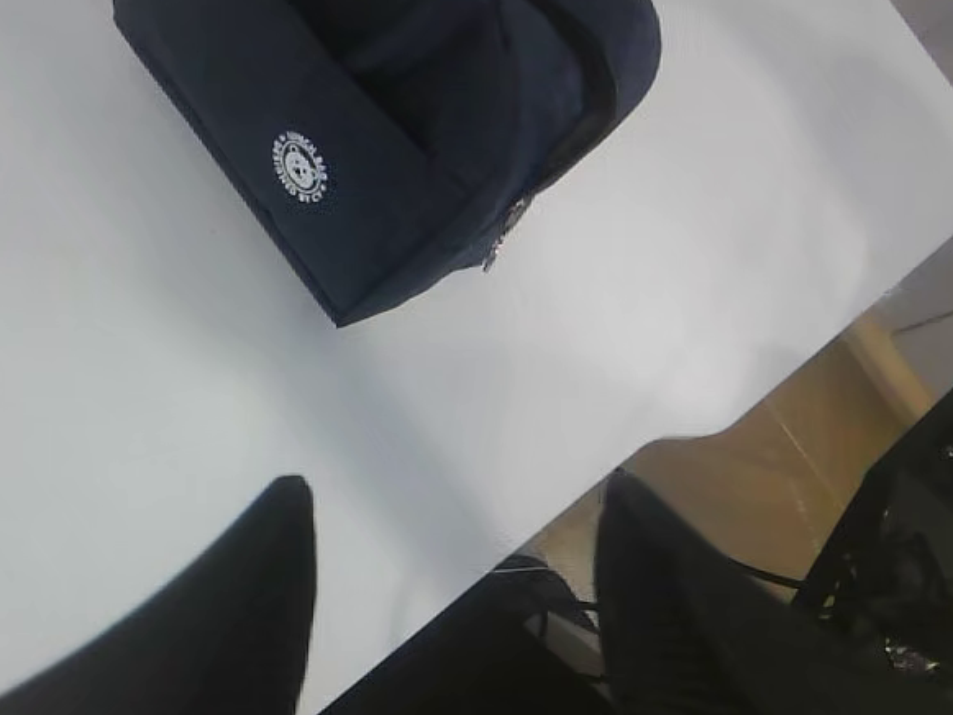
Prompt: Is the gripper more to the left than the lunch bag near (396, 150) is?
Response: No.

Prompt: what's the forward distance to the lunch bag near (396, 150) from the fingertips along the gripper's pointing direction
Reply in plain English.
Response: Moving straight along its axis, the tool tip reaches the level of the lunch bag near (396, 150) after 27.1 cm.

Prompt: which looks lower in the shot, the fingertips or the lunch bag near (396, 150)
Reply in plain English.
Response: The fingertips are lower in the shot.

